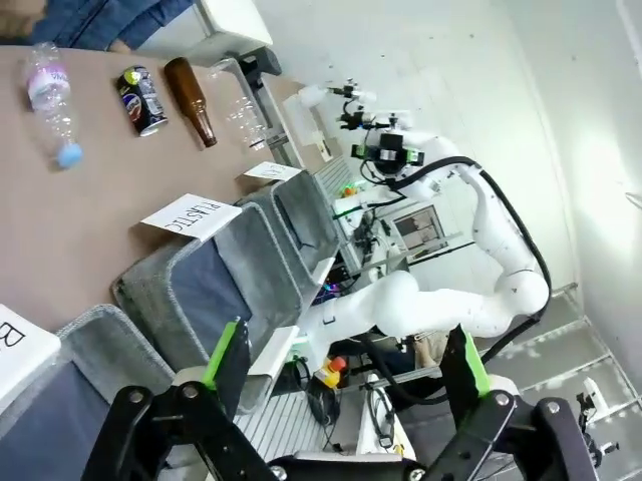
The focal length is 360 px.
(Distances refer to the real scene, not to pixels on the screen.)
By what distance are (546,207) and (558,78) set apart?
1.281 m

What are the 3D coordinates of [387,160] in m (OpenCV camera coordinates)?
(0.146, -0.186, 0.771)

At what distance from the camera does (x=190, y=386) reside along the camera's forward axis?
9.9 cm

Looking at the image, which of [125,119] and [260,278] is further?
[260,278]

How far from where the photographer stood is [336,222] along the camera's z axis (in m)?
2.087

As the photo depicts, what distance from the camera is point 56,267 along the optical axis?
328 millimetres

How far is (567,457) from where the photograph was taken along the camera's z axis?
6.5 centimetres

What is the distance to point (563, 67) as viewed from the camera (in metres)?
2.229

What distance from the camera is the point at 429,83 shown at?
289.6 centimetres

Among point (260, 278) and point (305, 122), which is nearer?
point (260, 278)

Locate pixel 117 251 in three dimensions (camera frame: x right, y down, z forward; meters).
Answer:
(-0.264, 0.007, 0.423)

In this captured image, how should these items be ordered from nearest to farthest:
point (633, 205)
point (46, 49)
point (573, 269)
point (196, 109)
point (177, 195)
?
point (46, 49) → point (177, 195) → point (196, 109) → point (633, 205) → point (573, 269)

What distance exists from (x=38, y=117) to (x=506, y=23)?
3.520m

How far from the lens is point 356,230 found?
2.282m

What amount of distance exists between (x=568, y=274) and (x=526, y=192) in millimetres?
1093

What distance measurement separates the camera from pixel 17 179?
29.9cm

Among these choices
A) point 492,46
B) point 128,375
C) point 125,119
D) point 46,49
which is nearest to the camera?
point 128,375

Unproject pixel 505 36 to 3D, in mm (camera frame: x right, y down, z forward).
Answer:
(1658, -1886, 2598)

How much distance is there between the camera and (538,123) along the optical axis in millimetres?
2819

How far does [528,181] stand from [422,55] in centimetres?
153.0

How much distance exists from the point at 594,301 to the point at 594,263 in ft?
1.606

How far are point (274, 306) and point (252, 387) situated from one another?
0.656 feet
